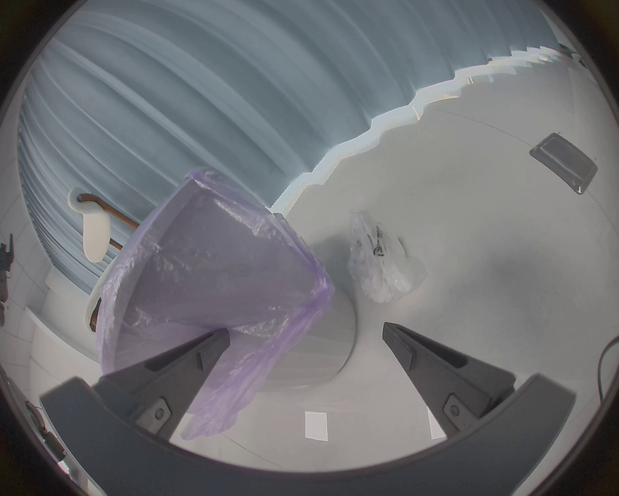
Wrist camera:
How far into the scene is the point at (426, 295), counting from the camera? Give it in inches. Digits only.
6.8
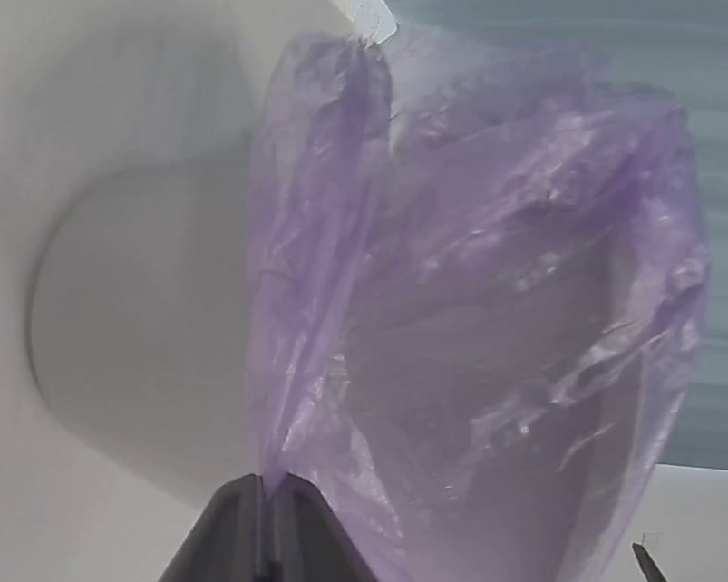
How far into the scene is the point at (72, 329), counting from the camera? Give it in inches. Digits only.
7.4
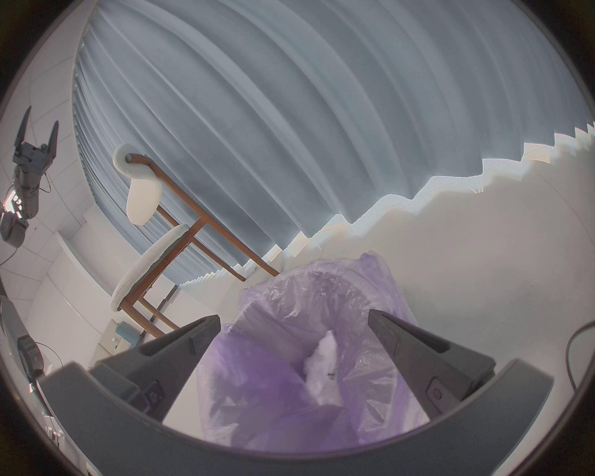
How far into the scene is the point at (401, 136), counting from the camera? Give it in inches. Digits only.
13.4
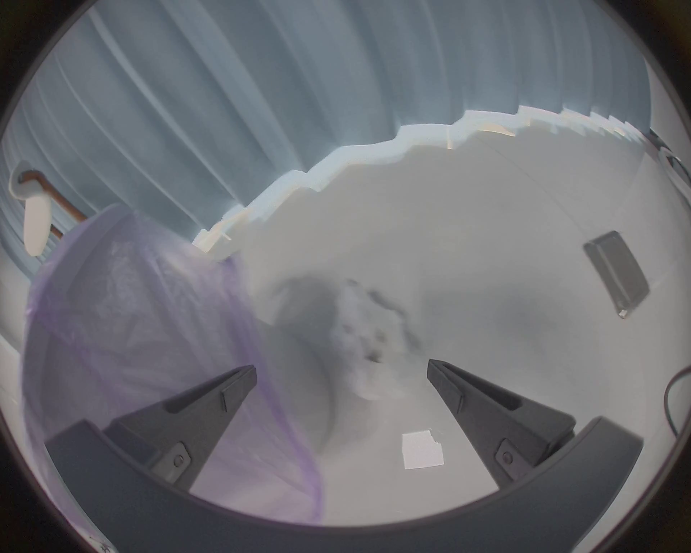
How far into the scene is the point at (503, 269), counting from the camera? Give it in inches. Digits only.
7.5
